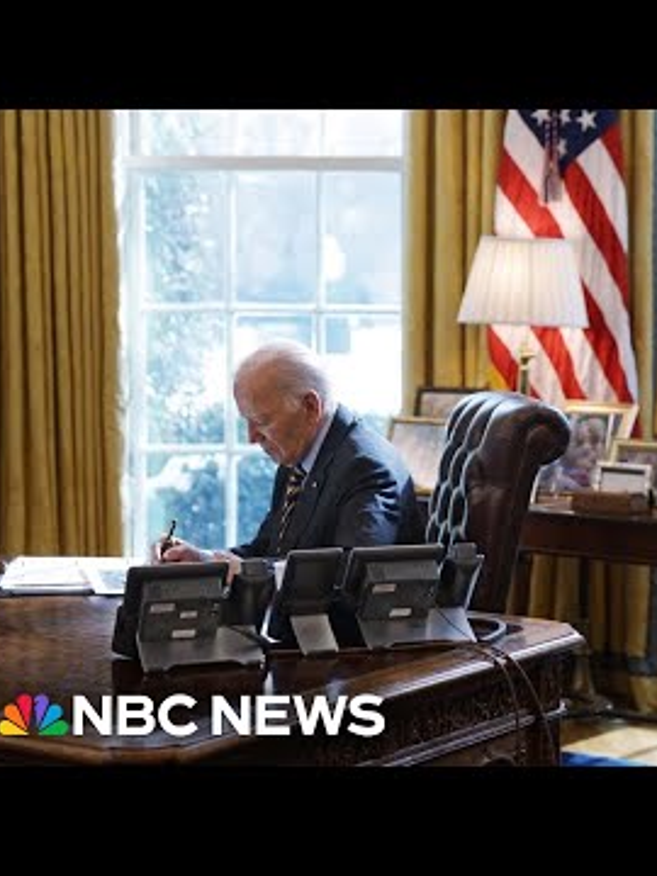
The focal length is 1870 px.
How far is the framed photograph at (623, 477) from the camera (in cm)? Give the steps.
Endpoints: (596, 476), (652, 480)
True size ≈ 15.5 cm
Size in pixels = sqrt((652 - 596)^2 + (480 - 476)^2) = 56 px
Depth = focal length * true size / size in pixels = 1870 * 15.5 / 56 = 517.6 cm
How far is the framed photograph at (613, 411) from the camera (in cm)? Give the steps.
Endpoints: (563, 410), (638, 415)
True size ≈ 21.9 cm
Size in pixels = sqrt((638 - 563)^2 + (415 - 410)^2) = 75 px
Depth = focal length * true size / size in pixels = 1870 * 21.9 / 75 = 546.0 cm
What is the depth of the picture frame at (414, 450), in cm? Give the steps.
Endpoints: (420, 417), (420, 495)
True size ≈ 23.1 cm
Size in pixels = 495 - 417 = 78 px
Depth = focal length * true size / size in pixels = 1870 * 23.1 / 78 = 553.8 cm
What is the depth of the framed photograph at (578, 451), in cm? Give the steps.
Endpoints: (596, 408), (563, 494)
True size ≈ 26.8 cm
Size in pixels = sqrt((596 - 563)^2 + (494 - 408)^2) = 92 px
Depth = focal length * true size / size in pixels = 1870 * 26.8 / 92 = 544.7 cm
